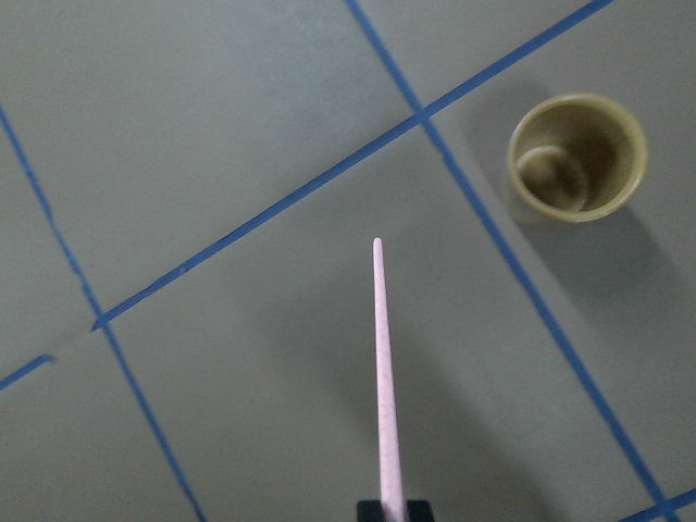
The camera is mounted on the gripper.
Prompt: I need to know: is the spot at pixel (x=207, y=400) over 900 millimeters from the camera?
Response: nope

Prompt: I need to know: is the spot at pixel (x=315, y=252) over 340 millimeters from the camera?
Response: yep

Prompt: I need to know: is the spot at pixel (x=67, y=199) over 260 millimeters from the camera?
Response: yep

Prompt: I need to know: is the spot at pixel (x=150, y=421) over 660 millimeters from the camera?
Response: nope

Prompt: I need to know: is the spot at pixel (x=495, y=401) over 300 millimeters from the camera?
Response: yep

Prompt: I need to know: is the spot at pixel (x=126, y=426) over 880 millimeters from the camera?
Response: nope

